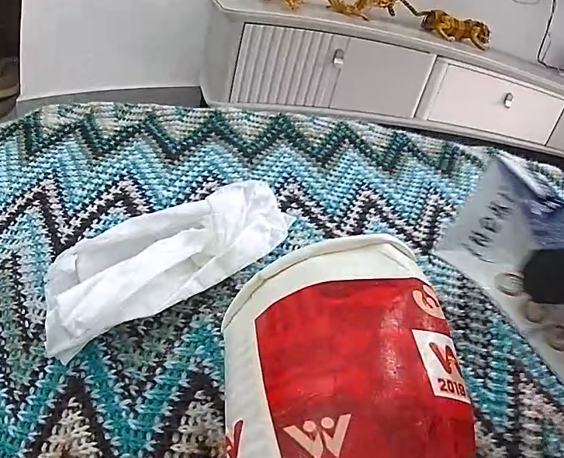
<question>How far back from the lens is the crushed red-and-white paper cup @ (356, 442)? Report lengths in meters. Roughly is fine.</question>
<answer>Around 0.09 meters.</answer>
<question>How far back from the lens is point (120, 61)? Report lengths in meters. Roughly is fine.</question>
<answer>Around 1.39 meters.</answer>
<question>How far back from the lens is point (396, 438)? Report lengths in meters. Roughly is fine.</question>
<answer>Around 0.09 meters.</answer>
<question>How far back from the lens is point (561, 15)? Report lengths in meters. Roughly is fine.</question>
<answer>Around 1.58 meters.</answer>
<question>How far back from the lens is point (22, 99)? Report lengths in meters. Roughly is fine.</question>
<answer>Around 1.37 meters.</answer>
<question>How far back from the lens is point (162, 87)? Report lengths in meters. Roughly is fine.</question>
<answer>Around 1.49 meters.</answer>
